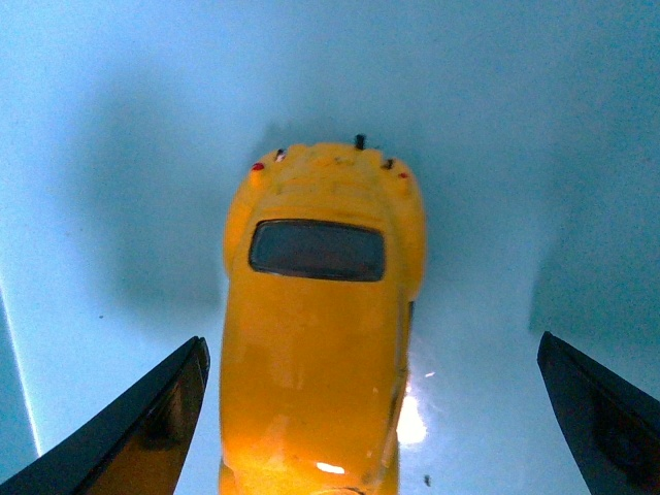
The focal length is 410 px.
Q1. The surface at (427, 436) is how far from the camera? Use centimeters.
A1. 11.8

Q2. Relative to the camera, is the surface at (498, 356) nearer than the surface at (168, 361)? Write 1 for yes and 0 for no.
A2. 0

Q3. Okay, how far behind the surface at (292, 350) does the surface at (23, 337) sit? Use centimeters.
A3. 5.3

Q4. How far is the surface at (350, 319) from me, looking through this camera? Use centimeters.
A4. 7.7

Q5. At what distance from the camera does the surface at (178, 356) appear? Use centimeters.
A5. 8.5

